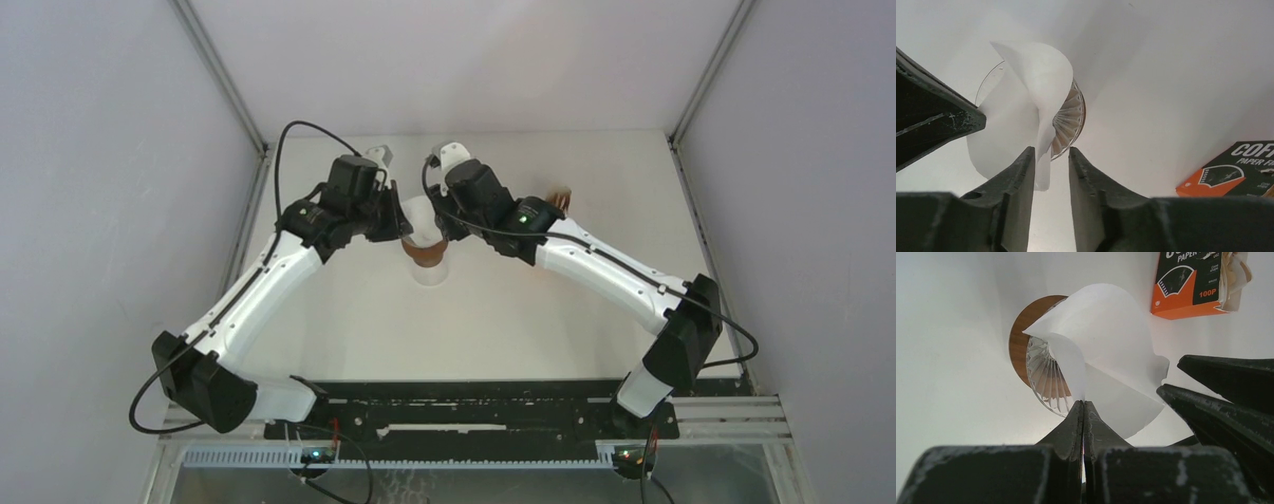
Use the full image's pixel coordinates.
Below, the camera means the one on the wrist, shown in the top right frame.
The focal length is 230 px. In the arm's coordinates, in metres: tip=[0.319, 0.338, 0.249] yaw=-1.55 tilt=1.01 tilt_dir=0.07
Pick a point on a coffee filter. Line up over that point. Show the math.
Coffee filter: pixel (1040, 84)
Where the gripper would land: (1055, 151)
Offset right in the image ≈ -0.011 m
Offset up in the image ≈ 0.051 m
Image right, in the arm's axes = (cos(yaw), sin(yaw)) = (cos(-1.55), sin(-1.55)) = (0.021, -1.000)
Image up, in the arm's axes = (-sin(yaw), cos(yaw)) = (1.000, 0.021)
Move = offset right × image right + offset up × image up = -0.011 × (0.021, -1.000) + 0.051 × (1.000, 0.021) = (0.051, 0.012) m
New position = tip + move = (0.319, 0.338) + (0.051, 0.012) = (0.370, 0.350) m
Length of the move = √(0.051² + 0.012²) = 0.052 m
Lined up already (within 0.02 m)? 0.052 ≥ 0.02, so no
